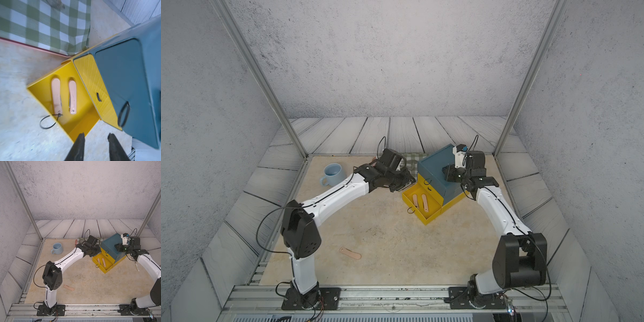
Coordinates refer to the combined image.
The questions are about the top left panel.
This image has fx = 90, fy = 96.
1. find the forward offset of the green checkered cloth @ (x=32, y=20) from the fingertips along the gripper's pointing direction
Roughly 176 millimeters.
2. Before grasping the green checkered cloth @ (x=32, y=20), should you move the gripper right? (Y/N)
N
